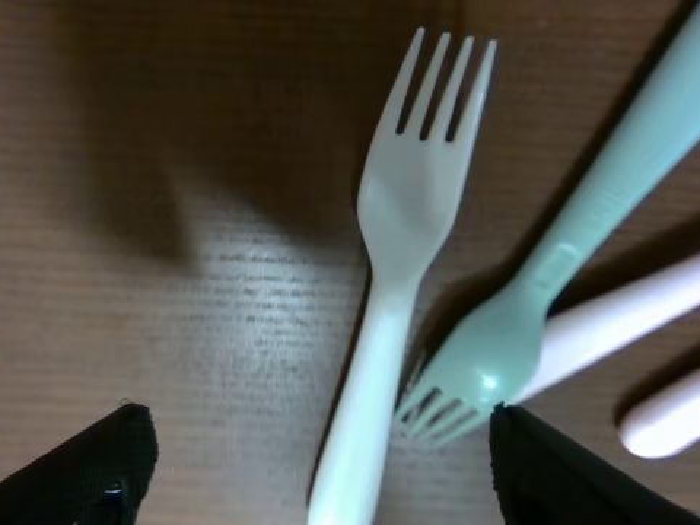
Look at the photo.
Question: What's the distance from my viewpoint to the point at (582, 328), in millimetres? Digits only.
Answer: 141

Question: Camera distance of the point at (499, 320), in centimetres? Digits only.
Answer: 13.6

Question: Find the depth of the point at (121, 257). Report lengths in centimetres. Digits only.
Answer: 12.4

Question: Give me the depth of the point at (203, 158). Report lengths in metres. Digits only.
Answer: 0.117

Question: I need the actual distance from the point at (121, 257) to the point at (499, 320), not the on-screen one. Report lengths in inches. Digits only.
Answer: 4.2

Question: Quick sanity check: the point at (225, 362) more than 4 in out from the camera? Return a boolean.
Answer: true

